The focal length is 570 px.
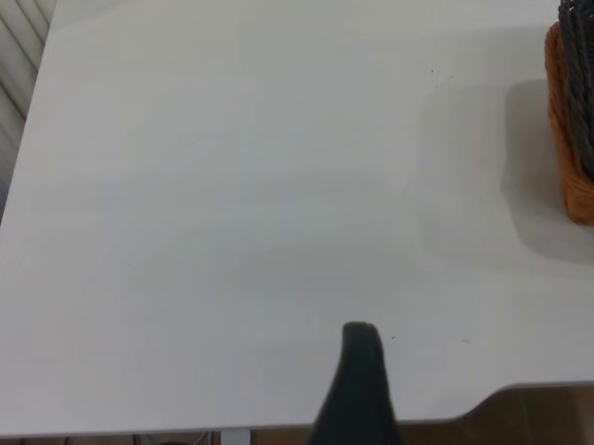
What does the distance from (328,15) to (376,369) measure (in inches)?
24.31

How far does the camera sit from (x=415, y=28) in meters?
0.643

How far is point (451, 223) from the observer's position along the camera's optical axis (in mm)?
525

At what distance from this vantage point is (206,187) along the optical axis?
0.554 m

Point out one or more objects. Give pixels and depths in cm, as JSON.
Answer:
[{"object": "brown basket", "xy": [571, 157], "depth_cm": 44.6}, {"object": "black basket", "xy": [576, 83], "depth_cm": 44.7}]

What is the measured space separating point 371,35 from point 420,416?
41.3 centimetres

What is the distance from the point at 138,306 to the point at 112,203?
0.369ft

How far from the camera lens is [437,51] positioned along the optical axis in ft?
2.051

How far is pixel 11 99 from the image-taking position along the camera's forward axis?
2.236 feet

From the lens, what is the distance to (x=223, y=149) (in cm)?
57.5

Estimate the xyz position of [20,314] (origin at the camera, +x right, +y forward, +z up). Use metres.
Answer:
(-0.246, 0.501, -0.075)

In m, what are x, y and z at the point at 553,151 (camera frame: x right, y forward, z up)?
(0.243, 0.557, 0.076)

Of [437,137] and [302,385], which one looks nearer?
[302,385]

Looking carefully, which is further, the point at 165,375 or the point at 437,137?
the point at 437,137

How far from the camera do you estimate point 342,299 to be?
1.621ft

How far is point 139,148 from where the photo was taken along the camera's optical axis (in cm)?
57.9

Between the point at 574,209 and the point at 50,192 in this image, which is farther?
the point at 50,192

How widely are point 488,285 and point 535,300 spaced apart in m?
0.040
